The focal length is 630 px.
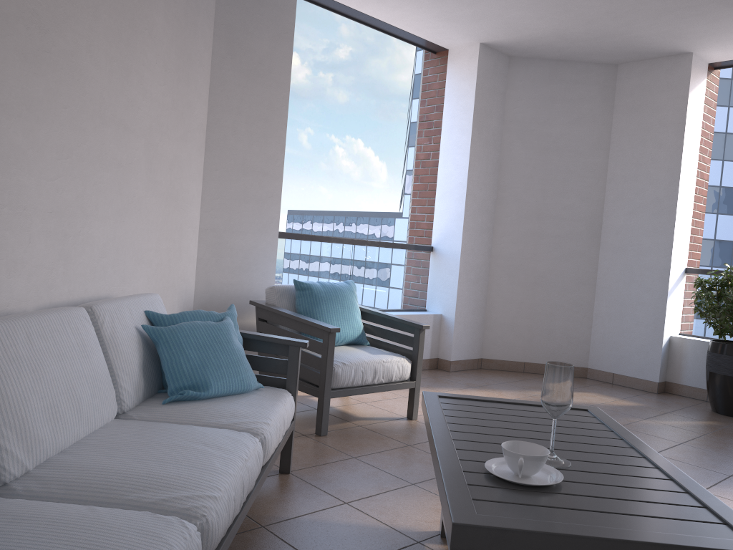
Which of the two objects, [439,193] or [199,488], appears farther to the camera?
[439,193]

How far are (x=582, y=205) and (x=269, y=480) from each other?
13.9 ft

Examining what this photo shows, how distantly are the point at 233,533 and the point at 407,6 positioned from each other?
4.21 metres

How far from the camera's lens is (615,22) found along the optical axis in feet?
15.8

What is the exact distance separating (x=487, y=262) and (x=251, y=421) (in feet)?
13.2

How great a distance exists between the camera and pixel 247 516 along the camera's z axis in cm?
237

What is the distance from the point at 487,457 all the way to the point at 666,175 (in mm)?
4484

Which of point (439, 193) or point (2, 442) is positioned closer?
point (2, 442)

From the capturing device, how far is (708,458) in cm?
364

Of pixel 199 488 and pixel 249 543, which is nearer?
pixel 199 488

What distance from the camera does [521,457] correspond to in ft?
5.27

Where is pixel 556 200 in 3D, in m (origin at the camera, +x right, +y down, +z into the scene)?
(1.76, -0.69, 5.87)

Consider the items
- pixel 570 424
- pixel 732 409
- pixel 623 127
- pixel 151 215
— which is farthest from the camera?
pixel 623 127

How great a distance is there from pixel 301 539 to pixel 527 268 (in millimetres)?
4187

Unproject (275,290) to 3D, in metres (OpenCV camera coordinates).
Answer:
(-0.56, 0.09, 3.91)

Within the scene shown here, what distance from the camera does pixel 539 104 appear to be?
19.2 feet

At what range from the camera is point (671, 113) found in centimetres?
544

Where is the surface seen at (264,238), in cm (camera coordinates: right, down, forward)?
(-68, -24, 420)

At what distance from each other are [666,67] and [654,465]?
4.65 m

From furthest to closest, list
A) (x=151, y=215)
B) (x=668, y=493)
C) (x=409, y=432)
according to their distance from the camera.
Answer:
(x=409, y=432), (x=151, y=215), (x=668, y=493)

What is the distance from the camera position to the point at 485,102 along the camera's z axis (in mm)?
5656

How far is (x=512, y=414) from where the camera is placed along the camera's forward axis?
7.71ft

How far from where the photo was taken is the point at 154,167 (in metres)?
3.08
